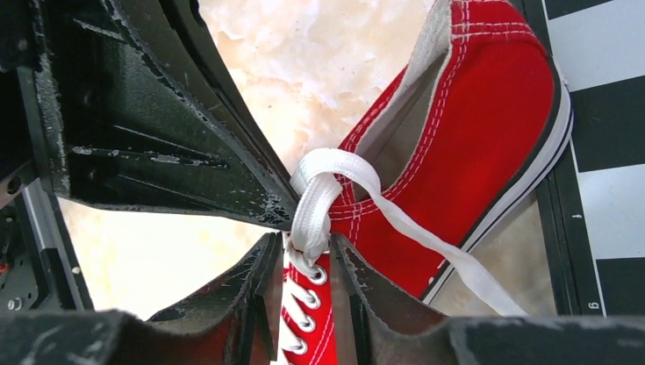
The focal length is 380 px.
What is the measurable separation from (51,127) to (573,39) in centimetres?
20.3

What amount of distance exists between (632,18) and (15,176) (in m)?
0.235

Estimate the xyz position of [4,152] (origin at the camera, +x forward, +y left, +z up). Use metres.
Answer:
(0.108, 0.093, 0.009)

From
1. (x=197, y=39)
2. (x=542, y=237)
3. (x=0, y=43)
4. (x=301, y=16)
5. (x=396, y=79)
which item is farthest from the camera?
(x=301, y=16)

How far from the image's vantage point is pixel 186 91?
0.106 meters

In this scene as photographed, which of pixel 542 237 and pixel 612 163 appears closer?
pixel 612 163

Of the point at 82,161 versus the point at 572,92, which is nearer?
the point at 82,161

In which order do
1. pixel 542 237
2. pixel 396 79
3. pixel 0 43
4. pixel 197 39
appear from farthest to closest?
pixel 542 237 → pixel 396 79 → pixel 197 39 → pixel 0 43

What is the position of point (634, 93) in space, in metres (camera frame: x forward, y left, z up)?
(0.154, -0.126, 0.036)

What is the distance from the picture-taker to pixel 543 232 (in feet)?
0.534

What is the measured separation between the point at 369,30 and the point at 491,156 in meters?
0.137

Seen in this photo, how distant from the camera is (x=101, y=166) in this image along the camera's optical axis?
0.128 metres

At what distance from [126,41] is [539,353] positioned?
10.5cm

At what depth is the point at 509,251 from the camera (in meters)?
0.185

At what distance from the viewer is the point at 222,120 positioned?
0.384 ft

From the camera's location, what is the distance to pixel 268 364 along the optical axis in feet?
0.371

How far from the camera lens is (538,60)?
0.442 ft

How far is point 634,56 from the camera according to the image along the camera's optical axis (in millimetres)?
156

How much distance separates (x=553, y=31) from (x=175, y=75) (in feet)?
0.537

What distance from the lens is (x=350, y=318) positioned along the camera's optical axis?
8.1 centimetres

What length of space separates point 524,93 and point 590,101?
4.9cm

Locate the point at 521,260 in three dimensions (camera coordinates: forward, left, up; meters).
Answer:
(0.182, -0.095, -0.037)

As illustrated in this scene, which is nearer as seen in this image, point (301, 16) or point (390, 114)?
point (390, 114)
